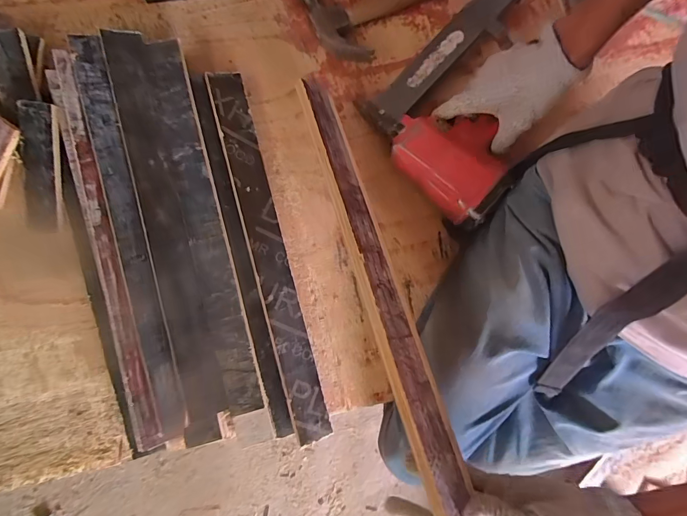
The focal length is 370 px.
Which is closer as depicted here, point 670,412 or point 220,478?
point 670,412

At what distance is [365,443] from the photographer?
1.148 metres

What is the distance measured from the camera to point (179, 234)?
18.42 inches

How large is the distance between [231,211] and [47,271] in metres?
0.259

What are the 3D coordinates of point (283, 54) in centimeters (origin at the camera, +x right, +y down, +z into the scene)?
(-8.7, -29.8, 53.8)

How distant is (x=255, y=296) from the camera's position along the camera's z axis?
19.42 inches

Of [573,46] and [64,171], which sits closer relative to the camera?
[573,46]

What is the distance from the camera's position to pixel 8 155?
46.5 centimetres

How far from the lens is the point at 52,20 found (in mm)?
515

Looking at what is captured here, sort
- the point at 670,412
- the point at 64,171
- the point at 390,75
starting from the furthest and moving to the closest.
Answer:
the point at 390,75, the point at 64,171, the point at 670,412

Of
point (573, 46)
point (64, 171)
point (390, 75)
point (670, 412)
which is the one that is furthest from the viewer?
point (390, 75)

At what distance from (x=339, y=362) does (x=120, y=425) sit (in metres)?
0.306

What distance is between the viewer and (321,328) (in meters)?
0.512

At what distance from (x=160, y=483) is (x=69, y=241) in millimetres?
964

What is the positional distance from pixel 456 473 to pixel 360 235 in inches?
9.69

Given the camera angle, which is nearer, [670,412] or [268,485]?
[670,412]

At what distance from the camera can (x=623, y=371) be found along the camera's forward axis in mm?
426

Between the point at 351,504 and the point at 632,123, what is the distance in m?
1.218

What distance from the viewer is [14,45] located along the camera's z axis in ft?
1.541

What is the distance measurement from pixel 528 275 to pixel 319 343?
278mm

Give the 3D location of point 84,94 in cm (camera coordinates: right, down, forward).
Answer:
(-32.2, -20.3, 45.7)

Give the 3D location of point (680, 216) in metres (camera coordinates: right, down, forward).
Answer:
(0.277, -0.034, 0.302)

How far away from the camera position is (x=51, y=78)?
480 mm
